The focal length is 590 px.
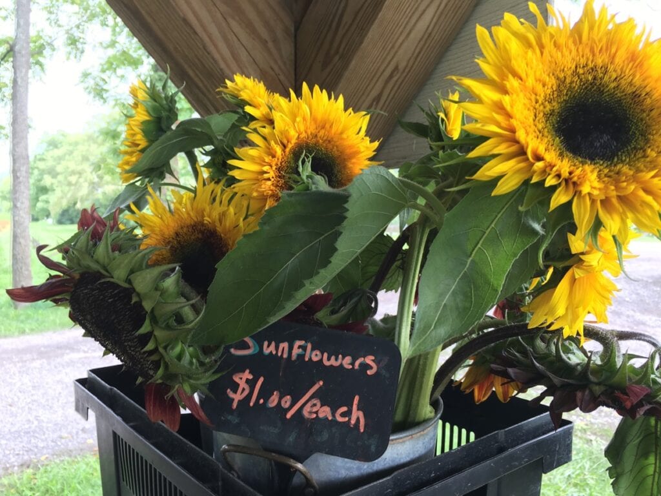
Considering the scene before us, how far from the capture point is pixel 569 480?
912 millimetres

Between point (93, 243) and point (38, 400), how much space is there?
106cm

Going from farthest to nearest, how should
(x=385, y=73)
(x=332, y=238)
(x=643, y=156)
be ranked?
(x=385, y=73), (x=332, y=238), (x=643, y=156)

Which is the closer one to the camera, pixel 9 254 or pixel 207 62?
pixel 207 62

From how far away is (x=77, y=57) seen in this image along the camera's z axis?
1.80 m

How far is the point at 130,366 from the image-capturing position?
1.14 feet

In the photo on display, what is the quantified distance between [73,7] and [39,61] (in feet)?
1.05

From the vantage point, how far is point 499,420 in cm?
52

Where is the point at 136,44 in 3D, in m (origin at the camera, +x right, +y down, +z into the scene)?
(-0.60, -0.63, 1.80)

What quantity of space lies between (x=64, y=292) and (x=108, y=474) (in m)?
0.25

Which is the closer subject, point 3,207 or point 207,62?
point 207,62

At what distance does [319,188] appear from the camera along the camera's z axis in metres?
0.36

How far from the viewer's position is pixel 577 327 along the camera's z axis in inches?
14.4

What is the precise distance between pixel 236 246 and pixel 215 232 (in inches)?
4.3

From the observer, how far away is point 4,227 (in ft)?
5.03

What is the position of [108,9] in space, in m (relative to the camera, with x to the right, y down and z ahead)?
(-0.68, -0.73, 1.80)

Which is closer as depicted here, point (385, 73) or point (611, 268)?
point (611, 268)

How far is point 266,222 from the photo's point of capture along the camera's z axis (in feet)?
1.07

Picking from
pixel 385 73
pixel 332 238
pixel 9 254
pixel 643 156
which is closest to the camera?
pixel 643 156

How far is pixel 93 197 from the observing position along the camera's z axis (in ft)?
5.64

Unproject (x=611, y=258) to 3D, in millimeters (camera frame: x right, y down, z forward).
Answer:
(172, 6, 359)

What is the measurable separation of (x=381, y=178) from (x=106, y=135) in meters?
1.51

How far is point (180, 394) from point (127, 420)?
0.14 m
